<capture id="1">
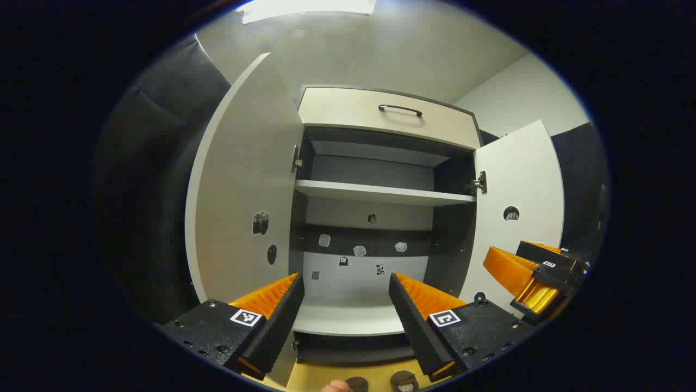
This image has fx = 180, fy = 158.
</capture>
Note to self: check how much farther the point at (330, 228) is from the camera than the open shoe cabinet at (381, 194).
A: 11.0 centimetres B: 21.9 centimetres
B
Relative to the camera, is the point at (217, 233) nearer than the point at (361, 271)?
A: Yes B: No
A
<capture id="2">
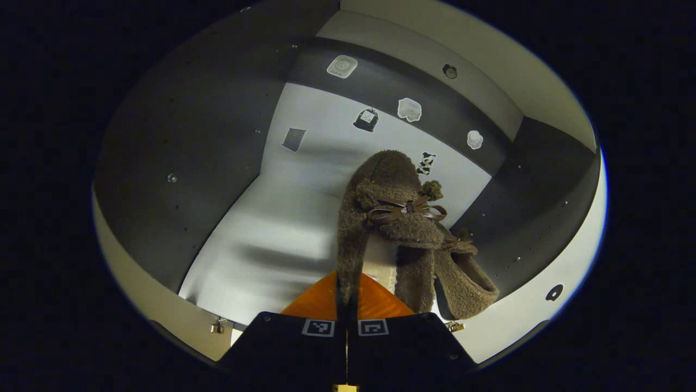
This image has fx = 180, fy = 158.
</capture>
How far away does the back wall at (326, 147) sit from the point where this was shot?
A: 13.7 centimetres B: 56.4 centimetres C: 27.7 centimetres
C
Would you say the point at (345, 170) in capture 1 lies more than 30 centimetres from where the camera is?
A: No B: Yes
B
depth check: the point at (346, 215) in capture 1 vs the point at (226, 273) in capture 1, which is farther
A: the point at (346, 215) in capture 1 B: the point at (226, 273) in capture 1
A
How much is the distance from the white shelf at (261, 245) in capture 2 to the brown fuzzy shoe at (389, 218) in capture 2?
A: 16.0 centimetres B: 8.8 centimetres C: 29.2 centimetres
A
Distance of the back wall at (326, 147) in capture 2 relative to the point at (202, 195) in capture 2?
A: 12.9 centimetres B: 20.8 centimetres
B
